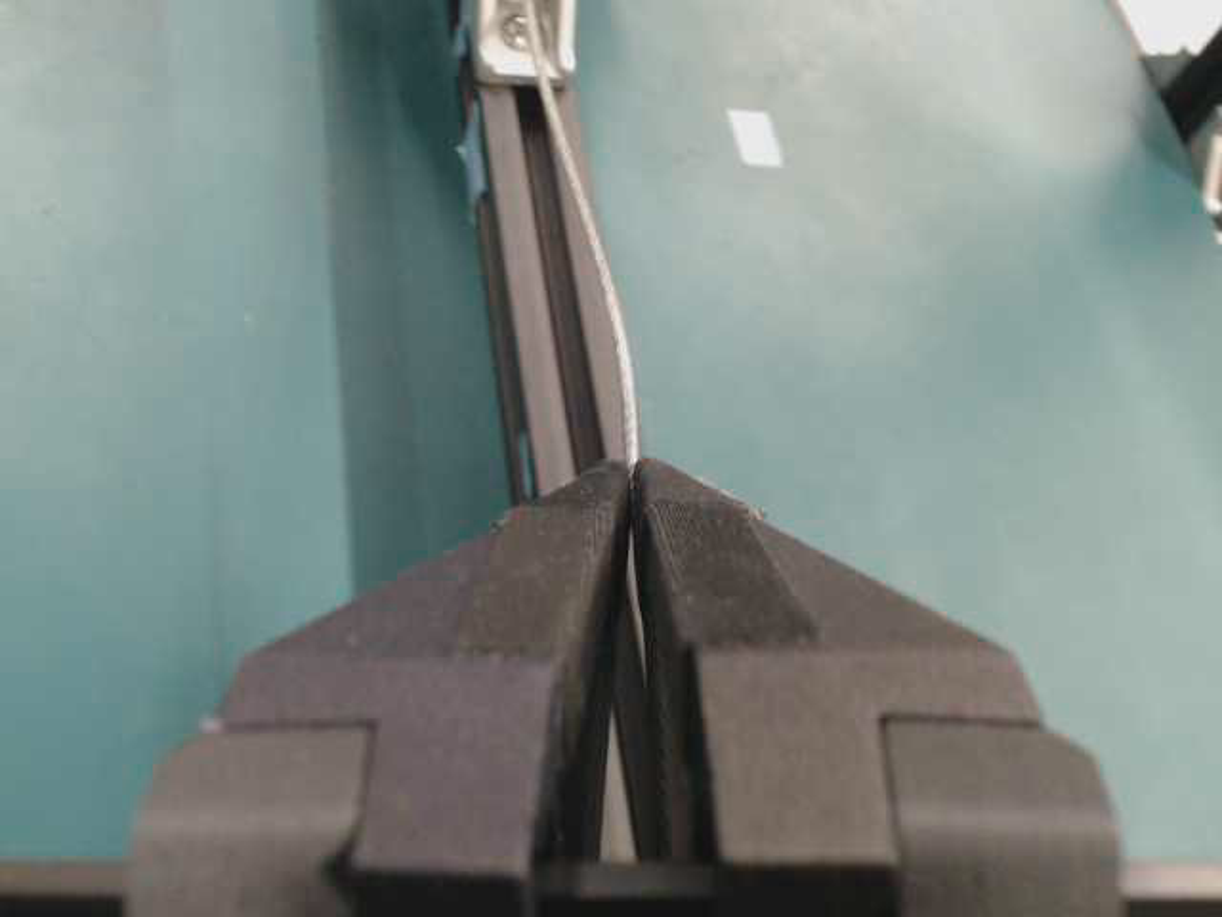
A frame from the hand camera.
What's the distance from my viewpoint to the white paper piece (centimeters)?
About 30.6 cm.
